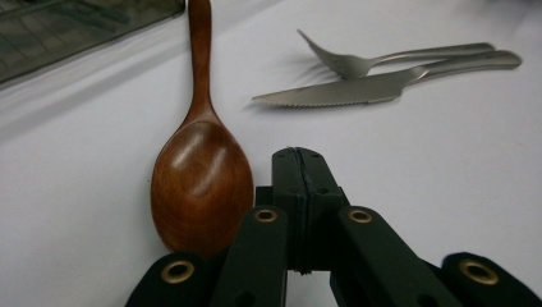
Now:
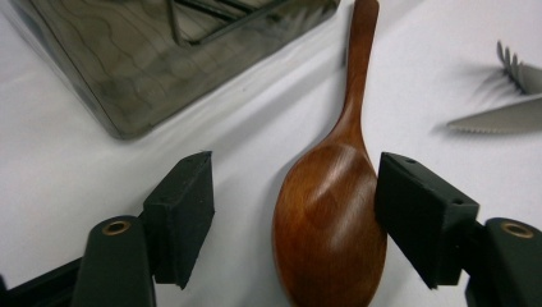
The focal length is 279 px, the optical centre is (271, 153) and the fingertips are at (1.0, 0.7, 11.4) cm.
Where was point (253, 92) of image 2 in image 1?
[80, 76]
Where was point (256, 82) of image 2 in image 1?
[85, 68]
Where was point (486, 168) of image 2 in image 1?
[288, 136]
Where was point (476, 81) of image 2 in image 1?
[303, 67]
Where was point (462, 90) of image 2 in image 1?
[286, 74]
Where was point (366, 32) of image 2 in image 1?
[205, 29]
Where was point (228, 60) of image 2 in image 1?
[54, 47]
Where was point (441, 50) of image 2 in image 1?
[277, 43]
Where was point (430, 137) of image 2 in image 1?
[242, 112]
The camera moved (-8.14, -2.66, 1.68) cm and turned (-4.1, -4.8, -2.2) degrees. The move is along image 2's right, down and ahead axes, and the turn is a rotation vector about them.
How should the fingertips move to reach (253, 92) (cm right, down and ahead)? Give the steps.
Same point in image 1: (80, 76)
Lens distortion: small
Without the rotation = (80, 76) rotated by (4.1, 4.8, 2.2) degrees = (112, 52)
Shift in x = 112 - 253 = -141 px
Pixels from centre = 112 - 271 = -159 px
Depth = (focal length · move right - pixels from centre · move ahead) / shift = (279 · (-8.14) - (-159) · 1.68) / (-141) = (-2271.06 - (-267.12)) / (-141) = -2003.94 / (-141) = 14.2 cm
Right of the camera = (x - centre x) · depth / focal length = (253 - 271) · 14.2 / 279 = -0.9 cm
Down from the camera = (y - centre y) · depth / focal length = (92 - 153) · 14.2 / 279 = -3.1 cm
Offset = (right, down, depth) - fingertips = (-0.9, -3.1, 14.2) - (1.0, 0.7, 11.4) = (-1.9, -3.8, 2.8) cm
If I closed now, would that point be between the fingertips? no
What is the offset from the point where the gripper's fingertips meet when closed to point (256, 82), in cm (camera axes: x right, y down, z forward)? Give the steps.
Same point in image 1: (85, 68)
Lens distortion: small
Without the rotation = (85, 68) rotated by (4.1, 4.8, 2.2) degrees = (117, 44)
Shift in x = 117 - 256 = -139 px
Pixels from centre = 117 - 271 = -154 px
Depth = (focal length · move right - pixels from centre · move ahead) / shift = (279 · (-8.14) - (-154) · 1.68) / (-139) = (-2271.06 - (-258.72)) / (-139) = -2012.34 / (-139) = 14.5 cm
Right of the camera = (x - centre x) · depth / focal length = (256 - 271) · 14.5 / 279 = -0.8 cm
Down from the camera = (y - centre y) · depth / focal length = (82 - 153) · 14.5 / 279 = -3.7 cm
Offset = (right, down, depth) - fingertips = (-0.8, -3.7, 14.5) - (1.0, 0.7, 11.4) = (-1.8, -4.4, 3.1) cm
If I closed now, would that point be between the fingertips? no
